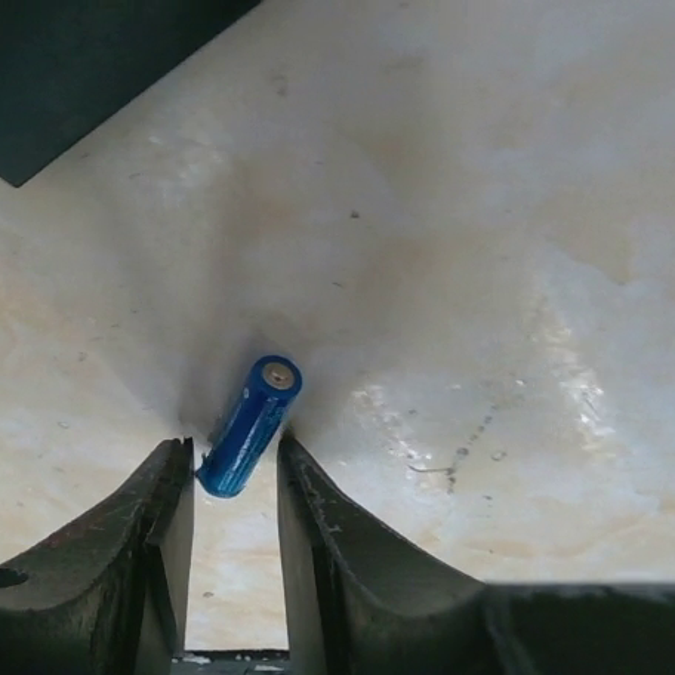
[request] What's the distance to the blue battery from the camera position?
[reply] 13.0 cm
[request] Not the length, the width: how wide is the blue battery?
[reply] 1.1 cm
